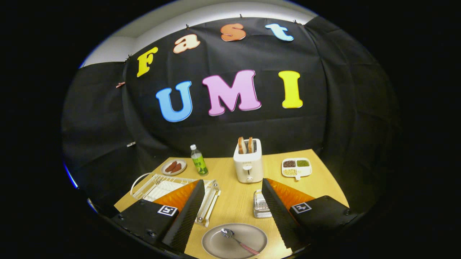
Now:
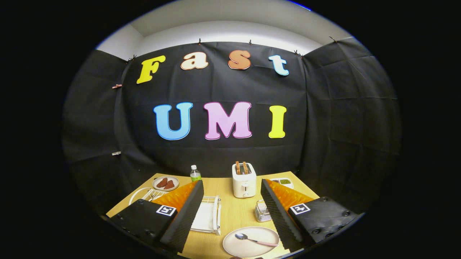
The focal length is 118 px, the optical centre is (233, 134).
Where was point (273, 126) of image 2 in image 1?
[286, 94]
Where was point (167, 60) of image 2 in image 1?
[160, 49]
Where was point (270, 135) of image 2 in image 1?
[284, 105]
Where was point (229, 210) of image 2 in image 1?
[228, 198]
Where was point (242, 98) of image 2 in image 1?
[243, 66]
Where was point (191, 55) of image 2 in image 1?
[181, 39]
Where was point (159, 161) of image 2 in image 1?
[170, 144]
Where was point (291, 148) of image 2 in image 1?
[312, 119]
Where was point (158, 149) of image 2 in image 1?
[167, 133]
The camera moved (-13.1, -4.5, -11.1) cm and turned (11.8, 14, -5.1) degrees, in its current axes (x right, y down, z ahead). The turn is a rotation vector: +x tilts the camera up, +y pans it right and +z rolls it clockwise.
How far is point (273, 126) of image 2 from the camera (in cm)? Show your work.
Same point in image 1: (286, 94)
Lens distortion: too large to triangulate
Estimated depth: about 91.1 cm
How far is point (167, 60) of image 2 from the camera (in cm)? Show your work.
Same point in image 1: (160, 49)
Lens distortion: too large to triangulate
Estimated depth: about 69.4 cm
